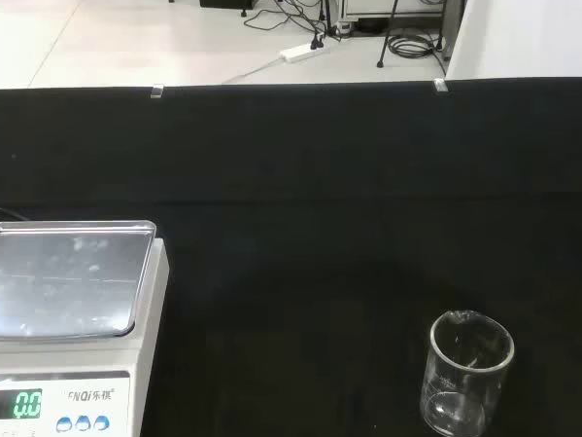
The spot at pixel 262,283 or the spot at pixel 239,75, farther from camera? the spot at pixel 239,75
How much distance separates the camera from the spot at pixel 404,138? 92.0 centimetres
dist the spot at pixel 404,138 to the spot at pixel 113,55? 221.1 centimetres
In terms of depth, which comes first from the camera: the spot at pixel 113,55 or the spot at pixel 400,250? the spot at pixel 400,250
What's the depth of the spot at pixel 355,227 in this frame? 75.8 centimetres
